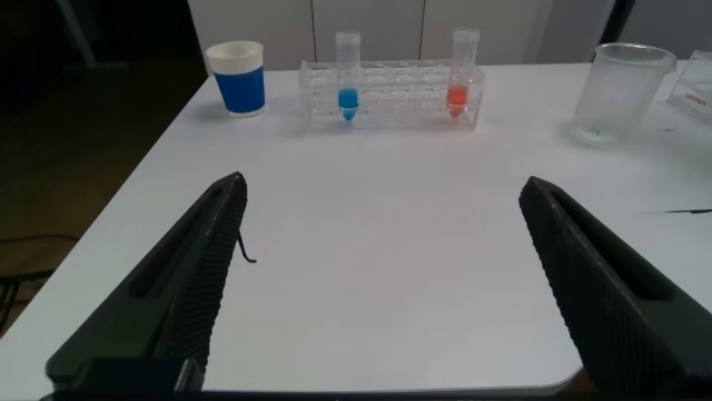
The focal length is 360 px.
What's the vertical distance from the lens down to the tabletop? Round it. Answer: ~25 centimeters
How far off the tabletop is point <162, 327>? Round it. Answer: ~19 centimeters
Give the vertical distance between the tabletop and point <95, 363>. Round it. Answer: ~19 centimeters
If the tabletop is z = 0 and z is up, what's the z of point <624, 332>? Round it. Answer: ~18 centimeters
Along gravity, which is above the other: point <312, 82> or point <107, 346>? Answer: point <107, 346>
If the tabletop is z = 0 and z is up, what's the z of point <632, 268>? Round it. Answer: ~18 centimeters
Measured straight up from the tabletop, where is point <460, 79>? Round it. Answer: ~6 centimeters
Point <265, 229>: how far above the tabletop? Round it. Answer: ~0 centimeters
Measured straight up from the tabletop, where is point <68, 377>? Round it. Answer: ~19 centimeters
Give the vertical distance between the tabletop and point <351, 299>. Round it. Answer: ~0 centimeters
